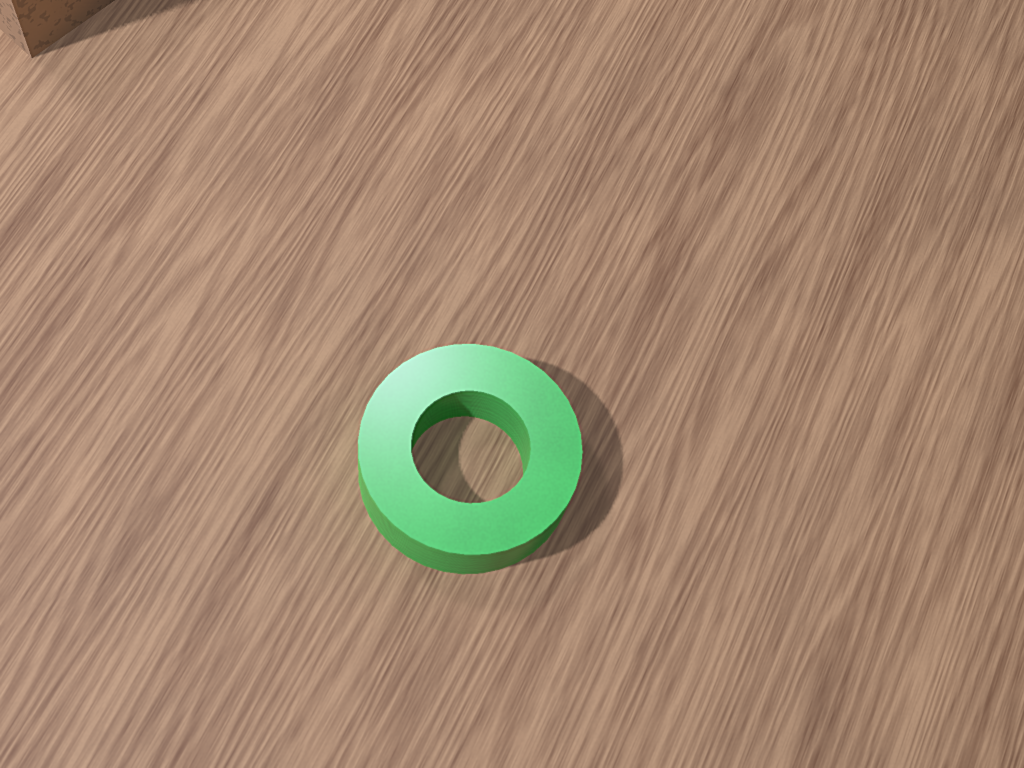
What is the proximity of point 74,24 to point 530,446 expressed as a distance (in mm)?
198

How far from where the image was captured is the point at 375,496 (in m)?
0.360

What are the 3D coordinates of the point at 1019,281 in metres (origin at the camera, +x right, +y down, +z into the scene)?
(0.157, -0.032, 0.428)

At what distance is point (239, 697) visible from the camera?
0.355m

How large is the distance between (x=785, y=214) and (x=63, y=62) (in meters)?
0.227

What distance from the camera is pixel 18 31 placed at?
0.414 meters

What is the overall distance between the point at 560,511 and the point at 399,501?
42mm

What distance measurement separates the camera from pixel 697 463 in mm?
393

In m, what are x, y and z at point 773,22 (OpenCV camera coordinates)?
(0.086, -0.120, 0.458)

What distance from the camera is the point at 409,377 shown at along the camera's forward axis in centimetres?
37.4

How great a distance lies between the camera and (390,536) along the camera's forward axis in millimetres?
369

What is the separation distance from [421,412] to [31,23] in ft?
0.559

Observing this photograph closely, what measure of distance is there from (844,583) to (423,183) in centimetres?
17.0

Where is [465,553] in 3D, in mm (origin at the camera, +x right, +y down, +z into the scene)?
(-12, 44, 356)

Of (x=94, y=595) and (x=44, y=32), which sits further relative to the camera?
(x=44, y=32)

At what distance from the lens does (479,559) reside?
1.184 ft

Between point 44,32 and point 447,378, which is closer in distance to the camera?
point 447,378

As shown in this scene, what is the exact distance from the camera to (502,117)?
1.418 ft

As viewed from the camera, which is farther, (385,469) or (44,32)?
(44,32)

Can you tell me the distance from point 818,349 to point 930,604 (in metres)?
0.081

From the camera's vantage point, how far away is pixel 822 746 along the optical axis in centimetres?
36.5
